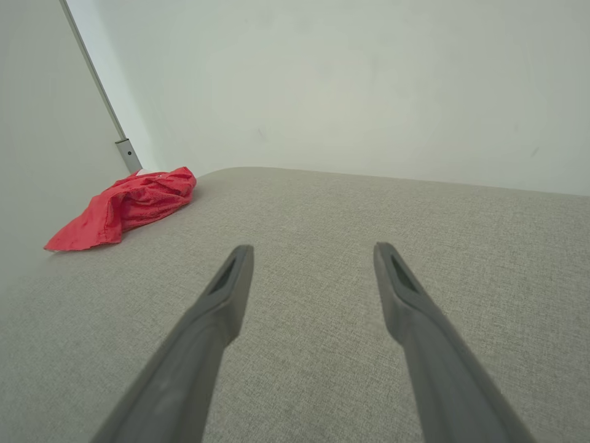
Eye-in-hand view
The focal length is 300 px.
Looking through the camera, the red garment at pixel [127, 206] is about 433 mm away.
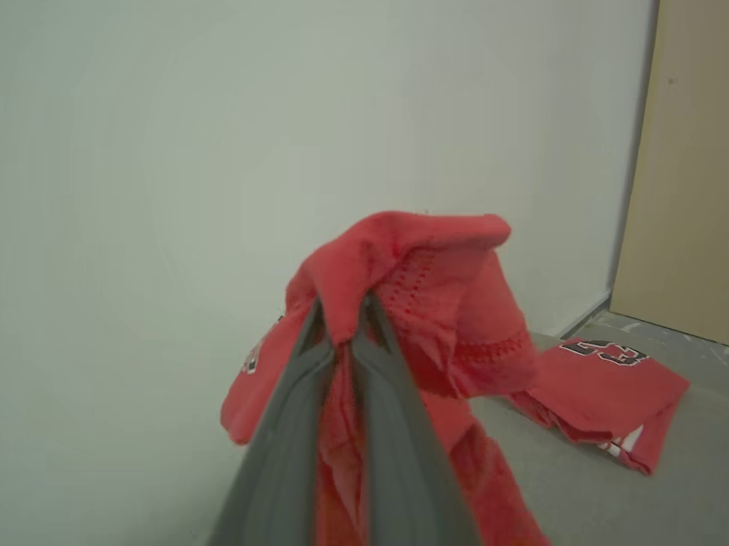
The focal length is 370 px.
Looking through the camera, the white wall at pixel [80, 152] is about 321 mm away.
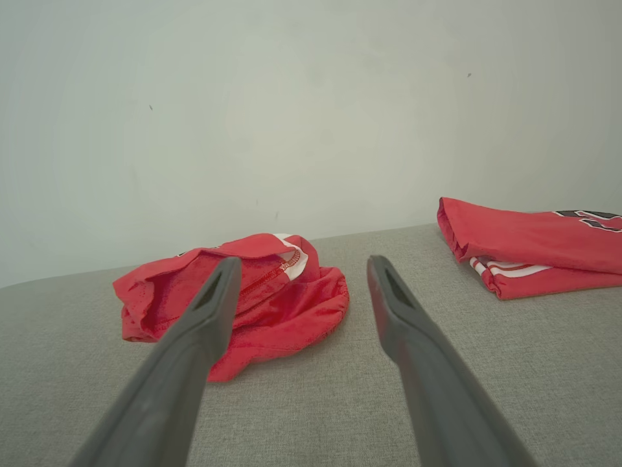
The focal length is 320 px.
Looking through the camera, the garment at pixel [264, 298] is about 262 mm away.
